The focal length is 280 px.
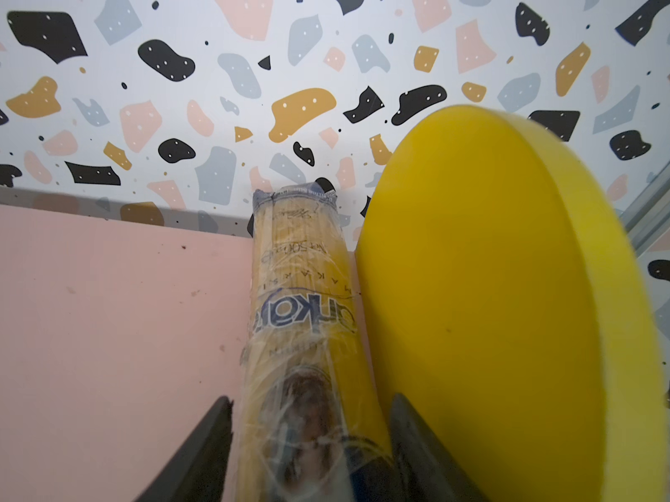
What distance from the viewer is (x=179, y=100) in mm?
270

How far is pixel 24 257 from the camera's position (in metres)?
0.168

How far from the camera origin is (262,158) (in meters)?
0.312

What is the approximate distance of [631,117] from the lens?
325 millimetres

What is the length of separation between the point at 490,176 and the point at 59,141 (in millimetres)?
400

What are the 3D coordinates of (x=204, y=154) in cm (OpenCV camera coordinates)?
(-14.7, -10.2, 30.2)

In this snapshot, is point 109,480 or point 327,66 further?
point 327,66

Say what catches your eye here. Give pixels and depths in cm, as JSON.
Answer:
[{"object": "side panel", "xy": [481, 304], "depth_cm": 8.4}, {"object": "pack", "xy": [298, 304], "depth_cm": 14.4}]

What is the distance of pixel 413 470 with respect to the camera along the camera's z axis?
0.076 metres

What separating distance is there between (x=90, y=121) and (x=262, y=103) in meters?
0.180

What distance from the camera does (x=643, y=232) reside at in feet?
1.251

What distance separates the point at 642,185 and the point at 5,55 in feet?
2.274

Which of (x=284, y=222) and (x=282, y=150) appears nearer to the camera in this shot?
(x=284, y=222)

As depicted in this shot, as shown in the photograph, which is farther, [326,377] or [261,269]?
[261,269]

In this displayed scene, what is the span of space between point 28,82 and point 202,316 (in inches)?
11.61

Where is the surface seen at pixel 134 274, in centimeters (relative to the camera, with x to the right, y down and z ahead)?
(-13.5, 1.5, 17.8)

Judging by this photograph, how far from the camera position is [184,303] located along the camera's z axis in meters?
0.170

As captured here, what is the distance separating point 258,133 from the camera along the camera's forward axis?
297 millimetres
